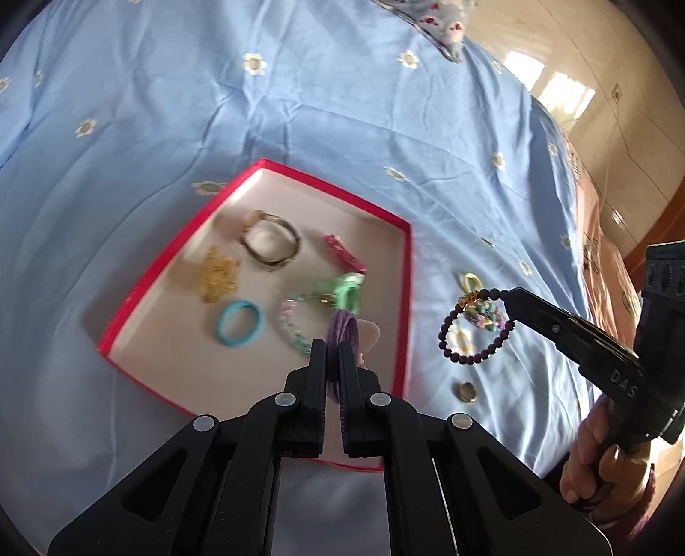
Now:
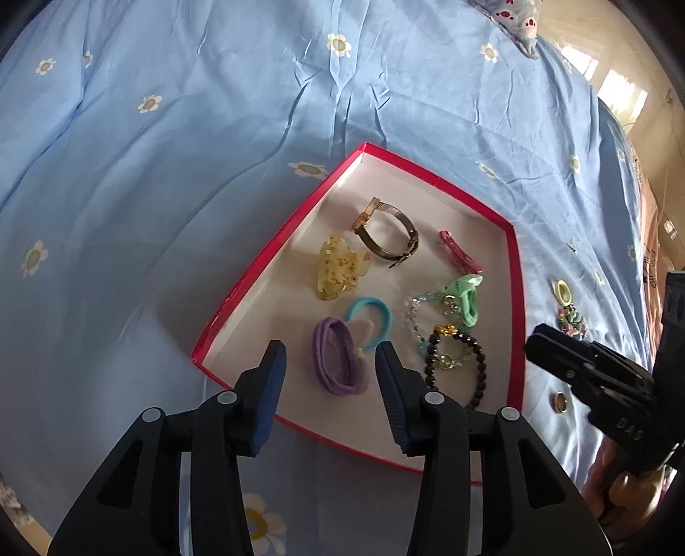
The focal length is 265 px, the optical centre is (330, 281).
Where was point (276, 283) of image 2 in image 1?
[171, 290]
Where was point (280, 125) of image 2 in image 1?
[194, 146]
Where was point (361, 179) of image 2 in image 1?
[258, 193]
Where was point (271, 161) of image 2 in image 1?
[178, 182]
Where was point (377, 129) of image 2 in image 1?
[283, 143]
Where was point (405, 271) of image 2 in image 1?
[286, 274]
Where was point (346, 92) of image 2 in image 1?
[259, 109]
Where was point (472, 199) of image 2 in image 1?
[366, 203]
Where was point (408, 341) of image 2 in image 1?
[283, 337]
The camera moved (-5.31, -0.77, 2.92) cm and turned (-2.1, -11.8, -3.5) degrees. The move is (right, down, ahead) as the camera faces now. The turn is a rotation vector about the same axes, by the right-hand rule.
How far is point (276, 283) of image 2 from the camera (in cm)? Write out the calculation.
In image 1: (171, 290)
Lens distortion: too large to triangulate
Depth ≈ 18.0 cm
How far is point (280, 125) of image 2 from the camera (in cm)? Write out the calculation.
In image 1: (194, 146)
Lens distortion: too large to triangulate
Depth ≈ 32.5 cm
